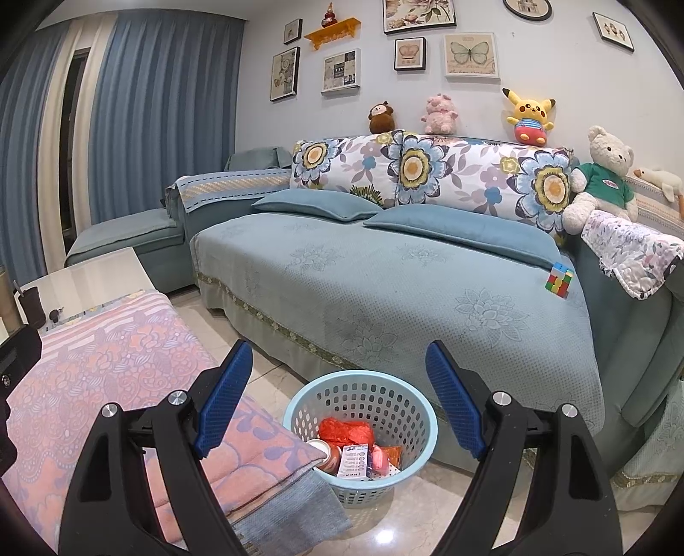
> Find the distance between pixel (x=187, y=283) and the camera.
roughly 53.4 in
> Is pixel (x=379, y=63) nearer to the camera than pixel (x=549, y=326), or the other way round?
pixel (x=549, y=326)
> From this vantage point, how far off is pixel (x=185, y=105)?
roughly 68.8 in
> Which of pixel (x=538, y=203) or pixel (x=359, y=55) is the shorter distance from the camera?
pixel (x=538, y=203)
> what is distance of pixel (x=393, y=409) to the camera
roughly 20.6 in
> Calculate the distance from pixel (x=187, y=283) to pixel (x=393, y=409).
roughly 52.6 in
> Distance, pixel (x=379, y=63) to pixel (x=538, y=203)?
roughly 48.0 in
